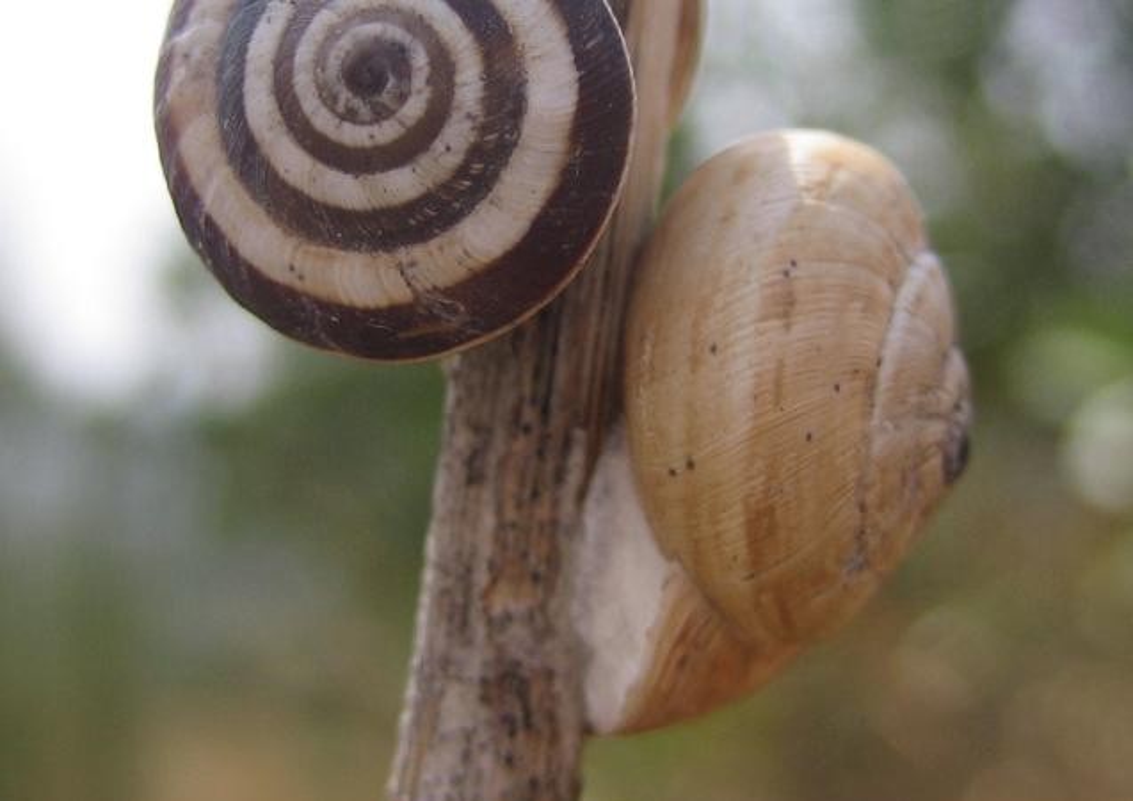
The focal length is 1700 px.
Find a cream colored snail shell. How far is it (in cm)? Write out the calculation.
Location: (769, 426)
Edge pixels: (657, 725), (859, 148)
Size in pixels = √((859 - 657)² + (725 - 148)²) = 611 px
Physical size ≈ 1.7 cm
Depth = focal length · physical size / size in pixels = 1700 · 1.7 / 611 = 4.7 cm
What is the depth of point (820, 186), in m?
0.048
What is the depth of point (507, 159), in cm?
4.3
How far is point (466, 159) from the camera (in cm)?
4.2
